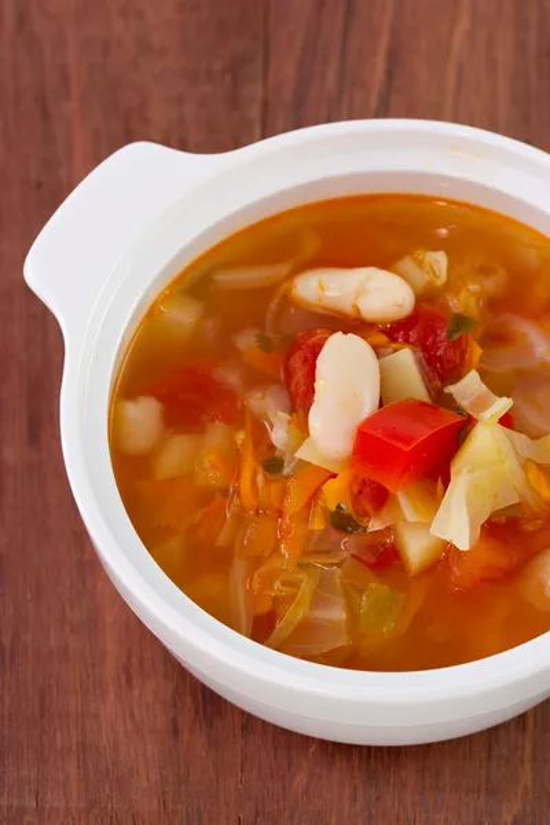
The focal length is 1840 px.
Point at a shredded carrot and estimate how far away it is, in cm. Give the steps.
Position in the image: (248, 468)
Endpoints: (246, 409), (249, 512)
Size in pixels = sqrt((249 - 246)^2 + (512 - 409)^2) = 103 px
Actual size ≈ 2.0 cm
Depth = focal length * actual size / size in pixels = 1840 * 2.0 / 103 = 35.7 cm
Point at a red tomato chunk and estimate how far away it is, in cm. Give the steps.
Position in the image: (406, 442)
Endpoints: (354, 464), (462, 418)
Size in pixels = sqrt((462 - 354)^2 + (464 - 418)^2) = 117 px
Actual size ≈ 2.2 cm
Depth = focal length * actual size / size in pixels = 1840 * 2.2 / 117 = 34.6 cm
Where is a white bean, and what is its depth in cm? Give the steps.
Position in the image: (343, 393)
Endpoints: (330, 458), (354, 336)
Size in pixels = sqrt((354 - 330)^2 + (458 - 336)^2) = 124 px
Actual size ≈ 2.3 cm
Depth = focal length * actual size / size in pixels = 1840 * 2.3 / 124 = 34.1 cm
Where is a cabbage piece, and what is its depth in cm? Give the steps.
Position in the image: (481, 486)
Endpoints: (451, 543), (506, 431)
Size in pixels = sqrt((506 - 451)^2 + (543 - 431)^2) = 125 px
Actual size ≈ 2.3 cm
Depth = focal length * actual size / size in pixels = 1840 * 2.3 / 125 = 33.9 cm
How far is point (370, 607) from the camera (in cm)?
33.9
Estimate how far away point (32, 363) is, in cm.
40.2
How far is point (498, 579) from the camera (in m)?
0.342
